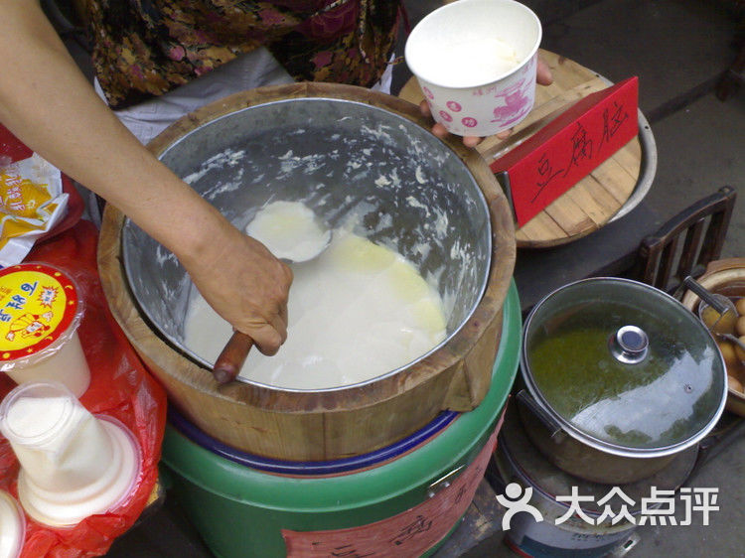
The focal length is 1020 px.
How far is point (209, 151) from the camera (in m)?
1.151
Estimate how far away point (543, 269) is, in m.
1.631
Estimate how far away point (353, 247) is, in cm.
131.7
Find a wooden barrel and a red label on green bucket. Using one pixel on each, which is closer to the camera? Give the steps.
Wooden barrel: at (343, 405), depth ≈ 97.0 cm
Red label on green bucket: at (399, 526), depth ≈ 115.8 cm
Depths: 97.0 < 115.8
Answer: wooden barrel
